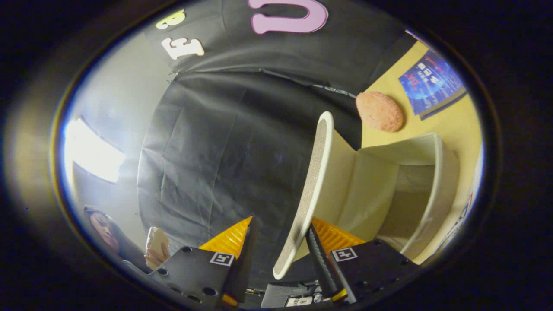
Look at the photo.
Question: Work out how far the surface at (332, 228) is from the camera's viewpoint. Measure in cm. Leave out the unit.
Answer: 10.6

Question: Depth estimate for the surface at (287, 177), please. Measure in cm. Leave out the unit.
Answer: 66.6

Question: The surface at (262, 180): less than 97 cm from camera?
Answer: yes

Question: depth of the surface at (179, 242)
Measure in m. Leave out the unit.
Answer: 0.598

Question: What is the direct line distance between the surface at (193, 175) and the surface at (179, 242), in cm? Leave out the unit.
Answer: 57.6

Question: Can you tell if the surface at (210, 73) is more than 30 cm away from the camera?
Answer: yes

